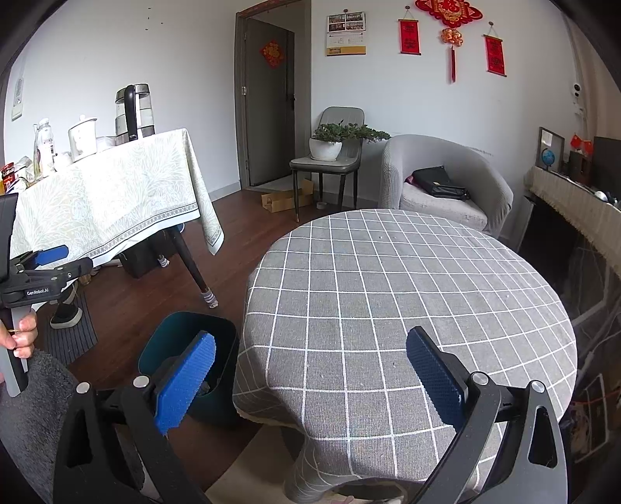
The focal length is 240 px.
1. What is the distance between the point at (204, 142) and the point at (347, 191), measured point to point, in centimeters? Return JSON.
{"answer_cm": 137.6}
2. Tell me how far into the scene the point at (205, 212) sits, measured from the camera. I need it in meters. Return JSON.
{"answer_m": 0.696}
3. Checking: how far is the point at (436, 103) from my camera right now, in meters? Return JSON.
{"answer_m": 1.174}
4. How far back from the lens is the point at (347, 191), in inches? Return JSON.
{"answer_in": 72.5}
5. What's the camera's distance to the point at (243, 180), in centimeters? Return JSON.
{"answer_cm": 241.3}
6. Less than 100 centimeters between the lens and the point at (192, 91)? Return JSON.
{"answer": false}
